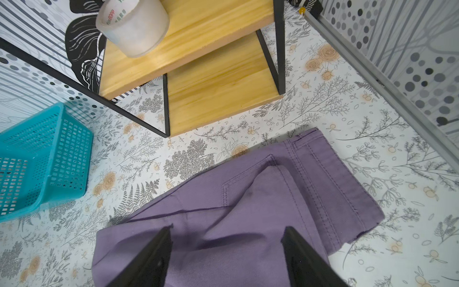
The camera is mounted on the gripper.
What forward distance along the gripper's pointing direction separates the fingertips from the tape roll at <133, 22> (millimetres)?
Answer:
196 mm
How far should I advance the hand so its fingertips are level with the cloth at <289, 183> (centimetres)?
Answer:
13.3 cm
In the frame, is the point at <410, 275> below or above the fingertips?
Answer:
below
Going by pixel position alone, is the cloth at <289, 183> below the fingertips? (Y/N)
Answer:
N
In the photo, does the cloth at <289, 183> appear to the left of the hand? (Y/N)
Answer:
N
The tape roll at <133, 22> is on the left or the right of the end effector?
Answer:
left
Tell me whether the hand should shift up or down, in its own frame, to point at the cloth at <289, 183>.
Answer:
down
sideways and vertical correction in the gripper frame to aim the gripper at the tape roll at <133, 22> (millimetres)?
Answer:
left 129 mm and up 127 mm
